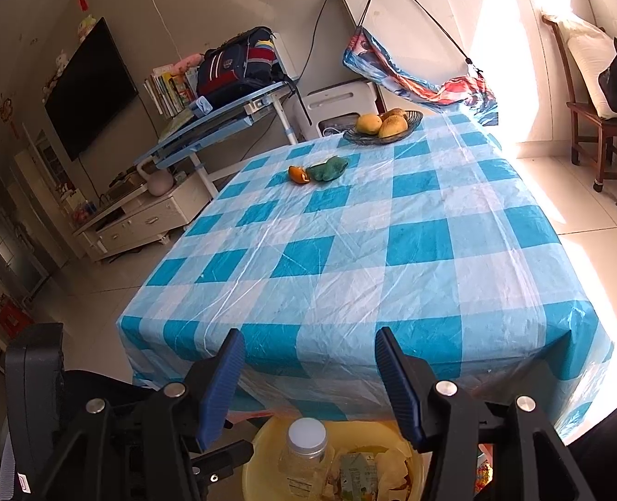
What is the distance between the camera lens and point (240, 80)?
2.915 ft

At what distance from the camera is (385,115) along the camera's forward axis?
1.561ft

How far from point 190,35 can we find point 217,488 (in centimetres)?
192.5

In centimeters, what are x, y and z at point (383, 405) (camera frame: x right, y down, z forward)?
(6.6, 13.4, 21.3)

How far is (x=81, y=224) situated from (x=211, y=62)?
81.26 inches

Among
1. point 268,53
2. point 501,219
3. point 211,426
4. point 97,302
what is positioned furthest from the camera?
point 97,302

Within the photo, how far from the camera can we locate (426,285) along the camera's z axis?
0.18 meters

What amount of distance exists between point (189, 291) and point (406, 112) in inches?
18.32

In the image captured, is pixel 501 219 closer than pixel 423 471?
Yes

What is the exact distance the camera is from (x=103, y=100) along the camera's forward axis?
141.9 cm

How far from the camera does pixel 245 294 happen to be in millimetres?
258

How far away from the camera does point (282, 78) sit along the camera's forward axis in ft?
3.28

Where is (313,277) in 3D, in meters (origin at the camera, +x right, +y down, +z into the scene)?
(0.004, 0.023, 0.242)

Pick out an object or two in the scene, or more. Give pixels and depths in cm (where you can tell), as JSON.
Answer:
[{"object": "clear plastic bottle", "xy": [302, 457]}, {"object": "small green carton", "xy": [358, 481], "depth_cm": 33.2}, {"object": "dark dish", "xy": [364, 138]}]

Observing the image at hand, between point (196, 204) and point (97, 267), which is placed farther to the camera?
point (97, 267)

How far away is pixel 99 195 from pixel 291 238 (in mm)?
2729

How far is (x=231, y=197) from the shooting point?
501 millimetres

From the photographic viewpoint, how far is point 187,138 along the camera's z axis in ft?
3.62
